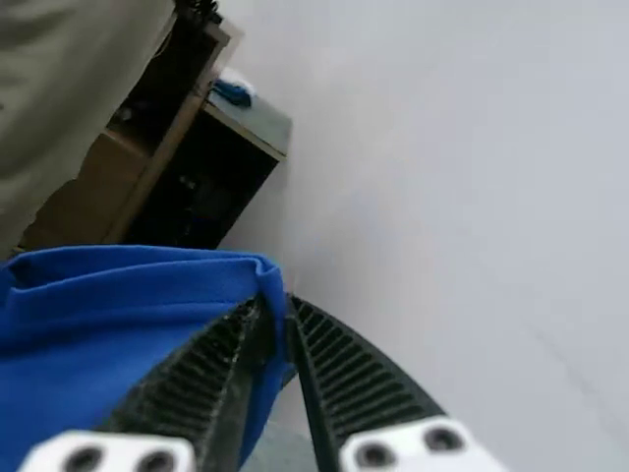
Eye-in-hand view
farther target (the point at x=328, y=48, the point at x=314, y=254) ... the point at x=328, y=48
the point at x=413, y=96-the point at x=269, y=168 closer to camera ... the point at x=413, y=96
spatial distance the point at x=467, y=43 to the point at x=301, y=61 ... 2.1ft
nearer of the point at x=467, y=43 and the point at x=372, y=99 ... the point at x=467, y=43
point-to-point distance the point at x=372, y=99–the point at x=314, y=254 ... 1.6ft
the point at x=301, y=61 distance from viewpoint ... 5.0ft
